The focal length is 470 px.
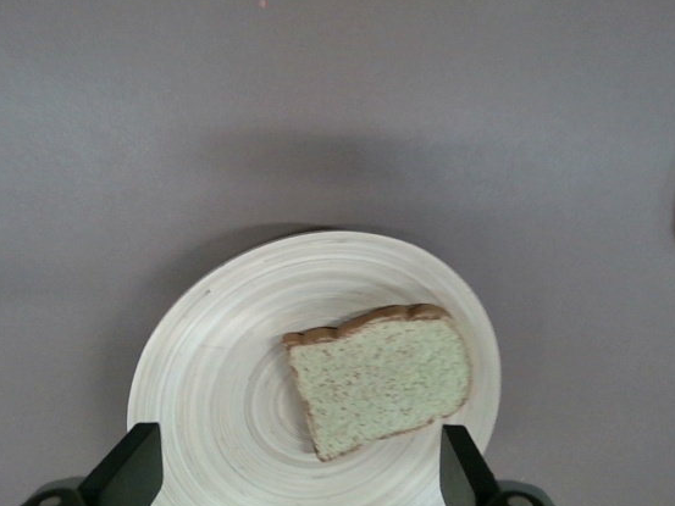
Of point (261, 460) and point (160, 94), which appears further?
point (261, 460)

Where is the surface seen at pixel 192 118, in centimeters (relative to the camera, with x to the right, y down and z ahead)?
(-10.5, -9.7, 34.3)

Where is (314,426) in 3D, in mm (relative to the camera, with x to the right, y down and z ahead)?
(-19, 144, 387)

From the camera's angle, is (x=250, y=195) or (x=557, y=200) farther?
(x=557, y=200)

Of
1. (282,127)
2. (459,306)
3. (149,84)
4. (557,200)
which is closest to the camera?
(149,84)

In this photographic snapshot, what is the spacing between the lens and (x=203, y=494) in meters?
0.373

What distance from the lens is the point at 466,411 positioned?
16.35 inches

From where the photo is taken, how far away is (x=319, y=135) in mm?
369

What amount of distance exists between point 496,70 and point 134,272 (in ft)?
1.084

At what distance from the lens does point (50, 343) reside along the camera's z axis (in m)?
0.349

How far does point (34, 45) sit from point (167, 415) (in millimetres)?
270

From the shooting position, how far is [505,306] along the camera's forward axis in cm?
44.7

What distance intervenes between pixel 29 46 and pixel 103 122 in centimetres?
6.1

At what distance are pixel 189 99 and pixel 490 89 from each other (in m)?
0.239

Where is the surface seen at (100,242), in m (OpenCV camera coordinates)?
(-0.174, -0.008, 0.344)

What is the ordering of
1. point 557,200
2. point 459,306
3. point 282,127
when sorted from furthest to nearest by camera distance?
point 557,200 → point 459,306 → point 282,127

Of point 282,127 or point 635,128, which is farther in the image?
point 635,128

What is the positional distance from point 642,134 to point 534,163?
116 millimetres

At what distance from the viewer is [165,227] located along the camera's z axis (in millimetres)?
355

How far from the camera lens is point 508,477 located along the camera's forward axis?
491mm

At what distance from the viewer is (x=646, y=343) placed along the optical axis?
498 mm

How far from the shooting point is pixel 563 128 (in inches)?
16.55
